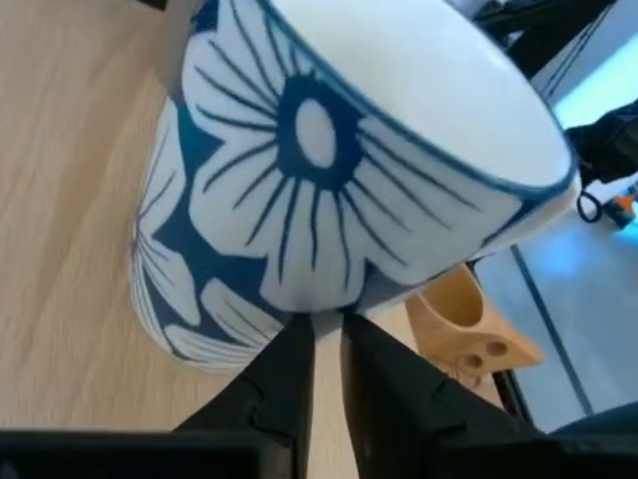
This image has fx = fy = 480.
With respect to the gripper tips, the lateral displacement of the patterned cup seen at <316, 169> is 0.003 meters to the left.
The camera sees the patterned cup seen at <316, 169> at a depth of 0.082 meters.
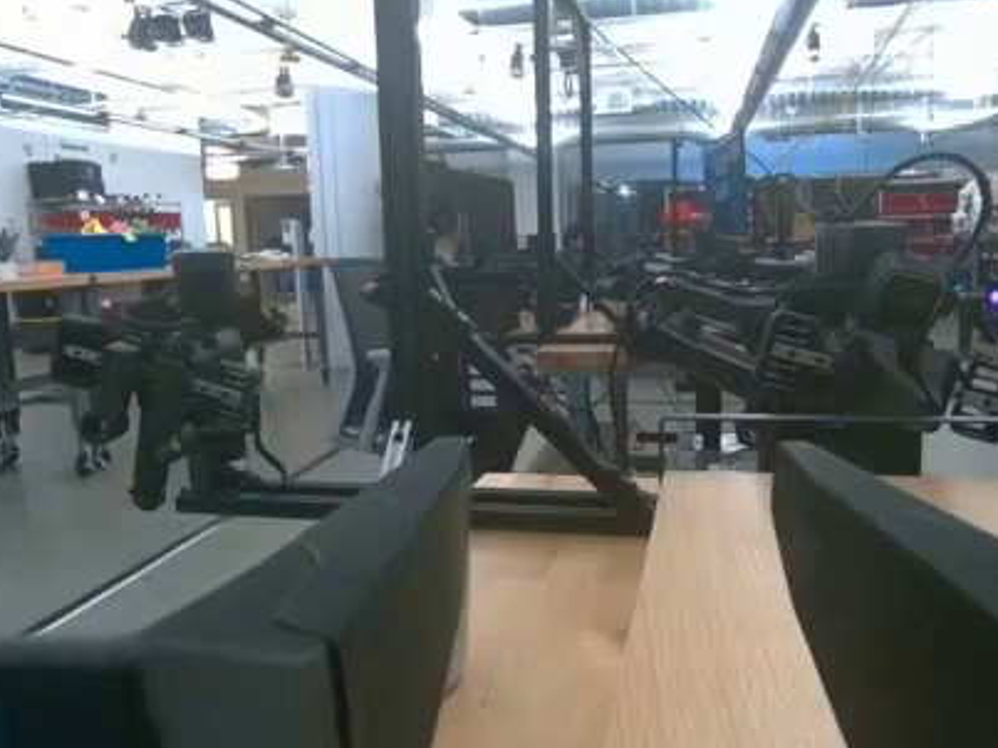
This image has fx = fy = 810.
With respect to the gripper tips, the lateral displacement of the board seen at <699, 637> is 0.044 meters to the right.
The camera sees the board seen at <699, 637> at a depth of 0.274 meters.
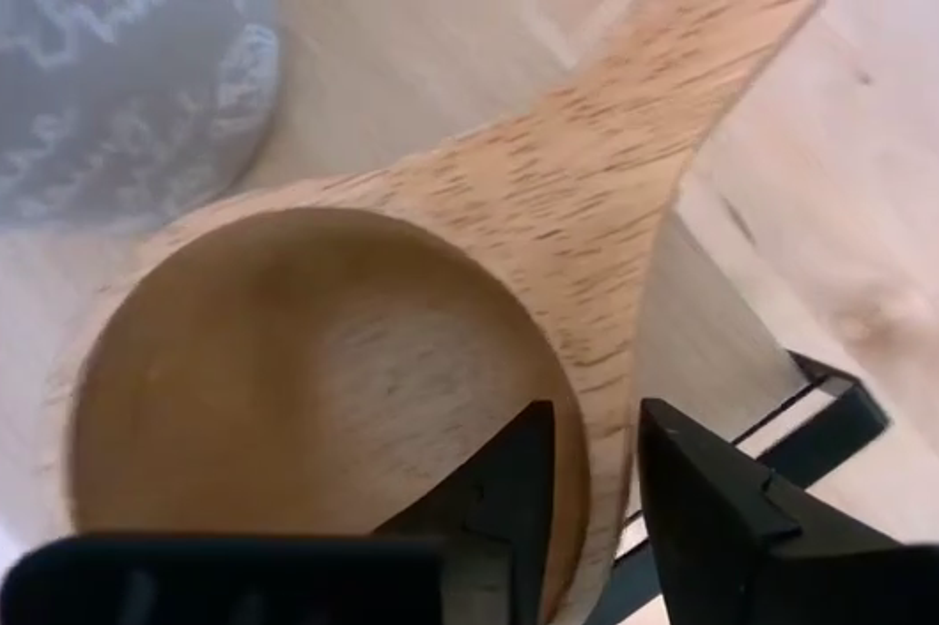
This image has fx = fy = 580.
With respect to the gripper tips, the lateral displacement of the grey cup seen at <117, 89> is 0.079 meters to the left.
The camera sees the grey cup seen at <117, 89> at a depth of 0.091 meters.
